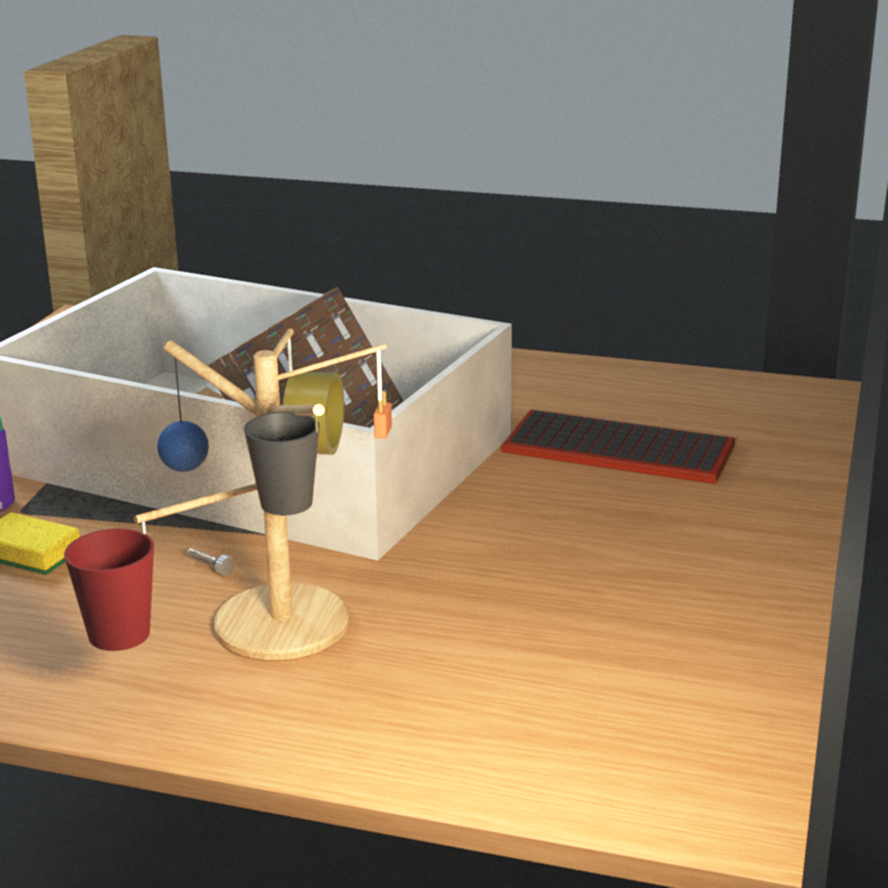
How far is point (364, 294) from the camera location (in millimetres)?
5400

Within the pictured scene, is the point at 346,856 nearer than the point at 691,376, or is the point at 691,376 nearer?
the point at 691,376

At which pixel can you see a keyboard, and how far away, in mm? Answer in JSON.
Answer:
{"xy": [621, 446], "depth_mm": 2135}

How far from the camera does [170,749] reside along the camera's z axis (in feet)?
5.033

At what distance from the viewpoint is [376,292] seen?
541.5 centimetres

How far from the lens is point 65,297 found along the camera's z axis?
145.31 inches

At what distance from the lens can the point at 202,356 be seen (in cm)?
238.4

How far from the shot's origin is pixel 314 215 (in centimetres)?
628.5

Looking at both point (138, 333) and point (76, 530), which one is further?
point (138, 333)

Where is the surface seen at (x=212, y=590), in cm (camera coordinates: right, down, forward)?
(-27.2, 17.2, 181.7)

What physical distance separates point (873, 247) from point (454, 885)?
152.24 inches

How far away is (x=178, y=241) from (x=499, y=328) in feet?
13.362

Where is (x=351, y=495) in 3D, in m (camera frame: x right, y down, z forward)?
(-0.112, 0.061, 1.857)

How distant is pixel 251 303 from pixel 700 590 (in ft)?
2.817

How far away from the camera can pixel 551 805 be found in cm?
144.7

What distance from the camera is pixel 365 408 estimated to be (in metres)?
2.143

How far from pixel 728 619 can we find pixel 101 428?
834 millimetres

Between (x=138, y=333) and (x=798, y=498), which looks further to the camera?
(x=138, y=333)
